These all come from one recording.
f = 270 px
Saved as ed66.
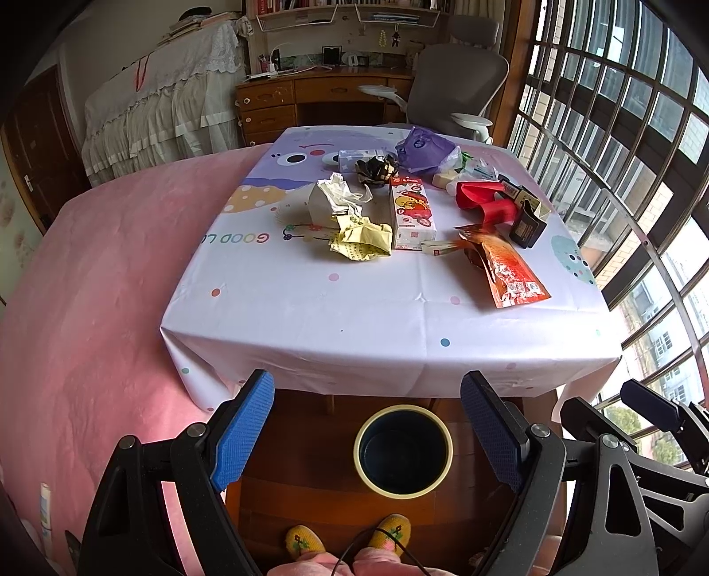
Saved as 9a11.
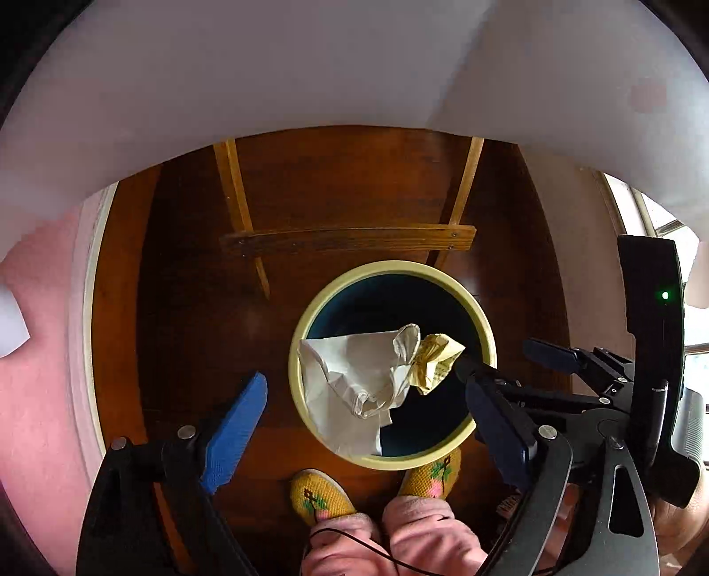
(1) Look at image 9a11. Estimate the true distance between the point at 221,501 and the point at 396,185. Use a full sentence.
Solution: The distance separating the point at 221,501 and the point at 396,185 is roughly 34.0 in.
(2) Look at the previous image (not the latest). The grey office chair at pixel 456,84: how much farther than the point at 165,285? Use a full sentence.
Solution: The difference in camera distance, the grey office chair at pixel 456,84 minus the point at 165,285, is 15.3 in.
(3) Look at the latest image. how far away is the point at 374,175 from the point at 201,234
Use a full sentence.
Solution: The direct distance between the point at 201,234 and the point at 374,175 works out to 17.5 in.
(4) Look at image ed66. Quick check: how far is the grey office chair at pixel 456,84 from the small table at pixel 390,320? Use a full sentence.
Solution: Measured point to point, the grey office chair at pixel 456,84 and the small table at pixel 390,320 are 47.0 in apart.
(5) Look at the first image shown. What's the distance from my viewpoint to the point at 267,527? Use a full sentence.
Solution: The distance from the camera to the point at 267,527 is 24.7 in.
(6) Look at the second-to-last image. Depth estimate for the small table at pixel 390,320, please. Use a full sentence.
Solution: The small table at pixel 390,320 sits 11.4 in from the camera.
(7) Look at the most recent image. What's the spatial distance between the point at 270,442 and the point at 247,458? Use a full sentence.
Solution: From the point at 270,442 to the point at 247,458 it is 2.8 in.
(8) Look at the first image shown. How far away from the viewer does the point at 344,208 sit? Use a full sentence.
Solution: The distance between the camera and the point at 344,208 comes out to 12.8 in.
